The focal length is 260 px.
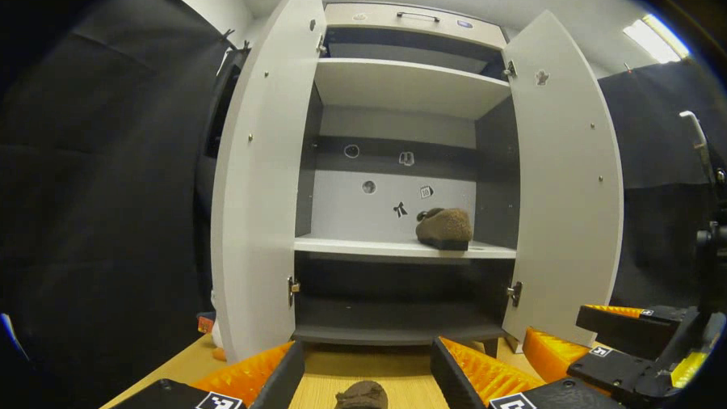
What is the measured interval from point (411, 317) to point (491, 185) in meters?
0.43

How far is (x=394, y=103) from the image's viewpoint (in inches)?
27.51

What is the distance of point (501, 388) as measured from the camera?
0.07 meters

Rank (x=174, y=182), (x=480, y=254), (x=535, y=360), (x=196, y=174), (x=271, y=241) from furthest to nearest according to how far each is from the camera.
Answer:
1. (x=196, y=174)
2. (x=174, y=182)
3. (x=480, y=254)
4. (x=271, y=241)
5. (x=535, y=360)

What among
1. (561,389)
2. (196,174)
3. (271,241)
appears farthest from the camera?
(196,174)

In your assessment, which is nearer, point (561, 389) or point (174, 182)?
point (561, 389)

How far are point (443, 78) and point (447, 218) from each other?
379mm

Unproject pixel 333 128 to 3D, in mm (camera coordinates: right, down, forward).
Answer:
(-91, -260, 739)

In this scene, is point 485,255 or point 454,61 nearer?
point 485,255

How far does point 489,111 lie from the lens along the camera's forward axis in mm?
627

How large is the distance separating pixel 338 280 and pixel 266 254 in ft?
1.27

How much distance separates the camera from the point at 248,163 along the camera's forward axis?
24.8 centimetres

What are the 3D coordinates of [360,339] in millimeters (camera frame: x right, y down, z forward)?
(-8, 268, 396)

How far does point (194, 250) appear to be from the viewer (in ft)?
2.42

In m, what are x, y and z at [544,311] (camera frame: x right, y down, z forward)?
(0.304, 0.195, 0.317)

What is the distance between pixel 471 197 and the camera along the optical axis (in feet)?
2.43

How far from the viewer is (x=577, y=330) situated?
229mm

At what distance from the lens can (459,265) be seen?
0.67m

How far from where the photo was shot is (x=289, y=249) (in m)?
0.42

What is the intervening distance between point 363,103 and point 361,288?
1.969 feet

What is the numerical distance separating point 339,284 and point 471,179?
1.723 ft

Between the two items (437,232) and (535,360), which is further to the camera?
(437,232)

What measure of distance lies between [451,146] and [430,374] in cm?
70.2
